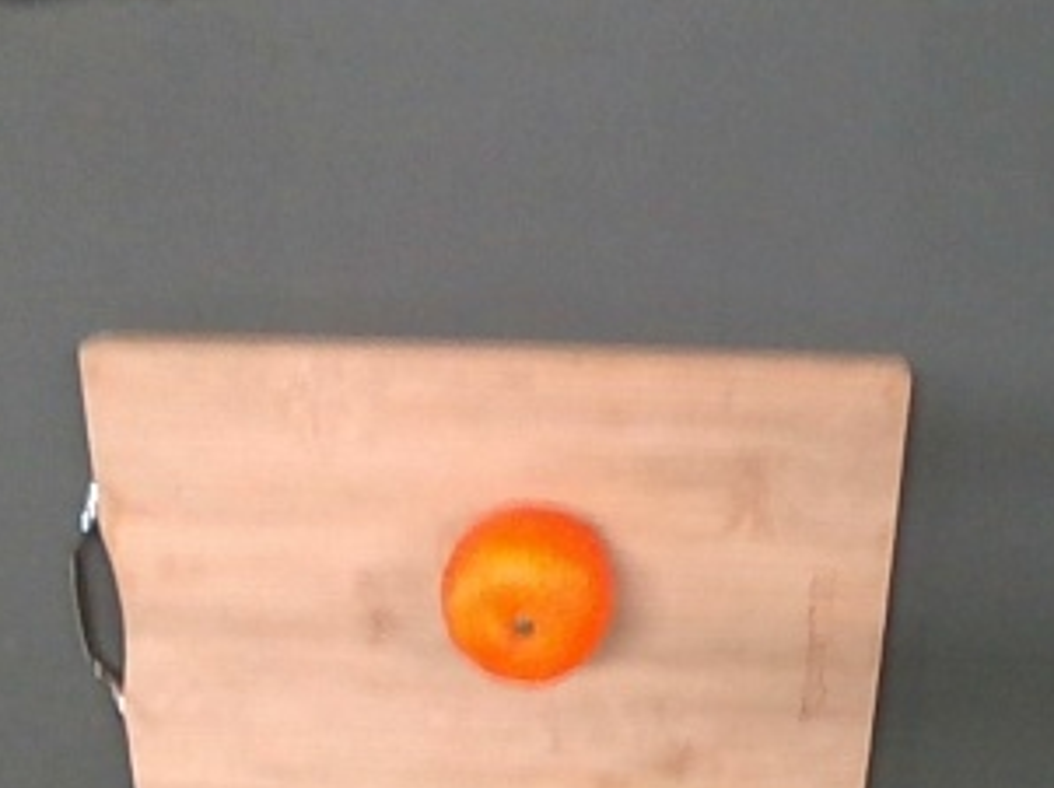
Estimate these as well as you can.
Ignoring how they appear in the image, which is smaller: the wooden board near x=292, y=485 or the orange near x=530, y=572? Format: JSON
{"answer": "orange"}
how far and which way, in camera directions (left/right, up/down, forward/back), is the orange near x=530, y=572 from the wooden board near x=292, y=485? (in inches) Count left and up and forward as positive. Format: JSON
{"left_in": -3.9, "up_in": -1.5, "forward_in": -2.1}
